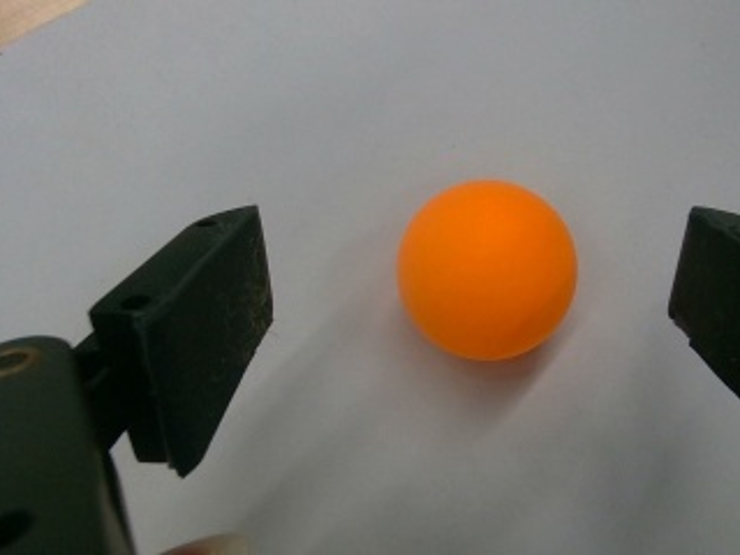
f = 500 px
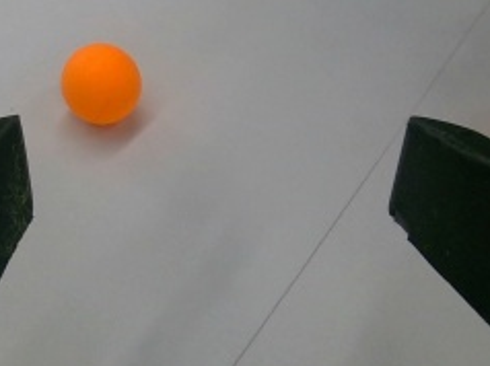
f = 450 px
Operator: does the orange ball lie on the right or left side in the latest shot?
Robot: Left.
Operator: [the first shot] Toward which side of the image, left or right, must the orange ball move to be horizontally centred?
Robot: Left.
